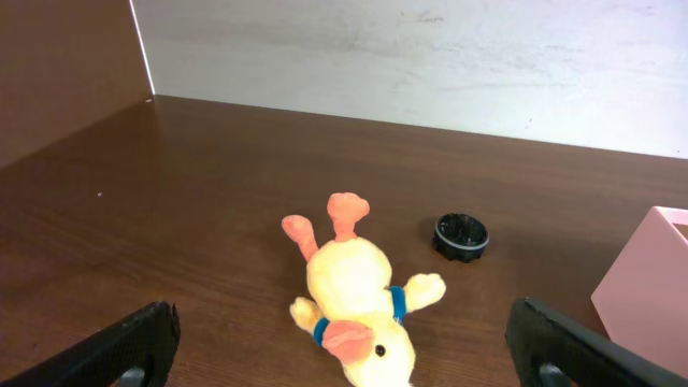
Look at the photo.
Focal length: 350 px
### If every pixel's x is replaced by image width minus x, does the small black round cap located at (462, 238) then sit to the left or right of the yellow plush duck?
left

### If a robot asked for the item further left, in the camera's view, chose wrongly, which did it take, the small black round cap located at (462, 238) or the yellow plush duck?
the small black round cap

